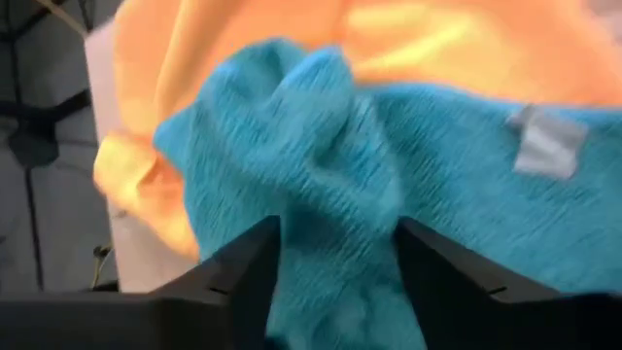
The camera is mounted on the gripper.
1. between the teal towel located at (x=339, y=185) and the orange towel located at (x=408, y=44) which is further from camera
That would be the orange towel.
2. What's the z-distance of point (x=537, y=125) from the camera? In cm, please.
Somewhere near 12.6 cm.
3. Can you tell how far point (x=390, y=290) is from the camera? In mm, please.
Close to 122 mm.
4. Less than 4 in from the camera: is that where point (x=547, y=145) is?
Nope
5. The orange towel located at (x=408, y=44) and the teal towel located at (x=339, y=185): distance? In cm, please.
Around 9.7 cm, point to point.
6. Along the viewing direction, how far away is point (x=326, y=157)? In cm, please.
Roughly 11.7 cm from the viewpoint.
